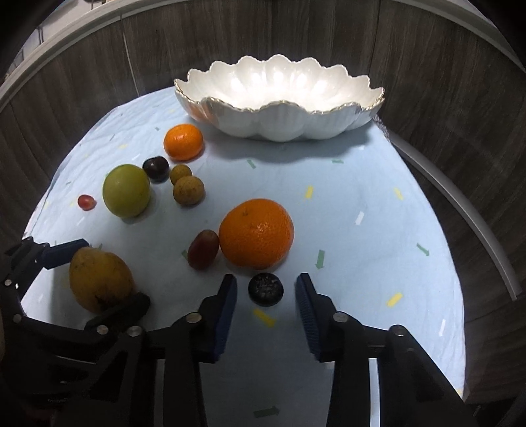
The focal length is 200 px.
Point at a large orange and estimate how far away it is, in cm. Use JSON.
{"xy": [256, 232], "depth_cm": 11.0}
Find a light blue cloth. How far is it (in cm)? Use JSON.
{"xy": [373, 260], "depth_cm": 13.4}
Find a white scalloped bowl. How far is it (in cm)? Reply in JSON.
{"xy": [298, 111], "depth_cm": 14.2}
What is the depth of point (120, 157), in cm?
21.9
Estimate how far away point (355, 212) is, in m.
0.160
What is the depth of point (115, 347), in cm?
4.9
